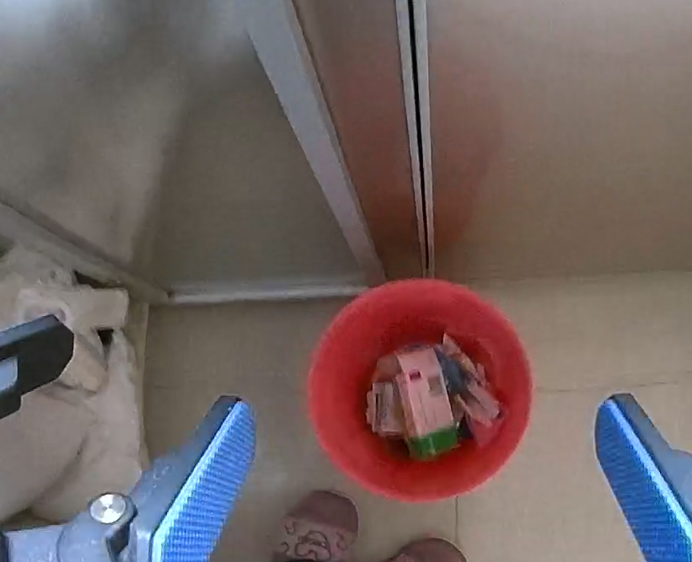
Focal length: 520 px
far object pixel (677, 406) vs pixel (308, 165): Pixel (677, 406).
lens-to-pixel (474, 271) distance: 58.1 centimetres.
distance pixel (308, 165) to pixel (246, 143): 4.4 centimetres.
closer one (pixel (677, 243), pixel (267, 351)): Pixel (677, 243).
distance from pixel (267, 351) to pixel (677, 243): 52.5 centimetres.
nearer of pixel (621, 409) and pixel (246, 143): Pixel (621, 409).
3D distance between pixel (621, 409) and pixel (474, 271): 49.8 centimetres.
